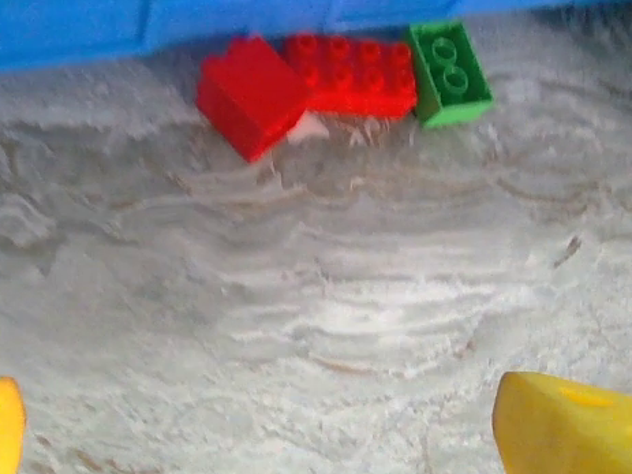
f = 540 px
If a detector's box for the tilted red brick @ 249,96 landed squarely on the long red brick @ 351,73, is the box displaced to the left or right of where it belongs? right
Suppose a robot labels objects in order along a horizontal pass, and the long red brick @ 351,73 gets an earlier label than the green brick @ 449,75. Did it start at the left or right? left
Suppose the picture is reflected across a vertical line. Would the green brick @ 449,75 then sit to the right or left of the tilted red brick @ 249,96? left
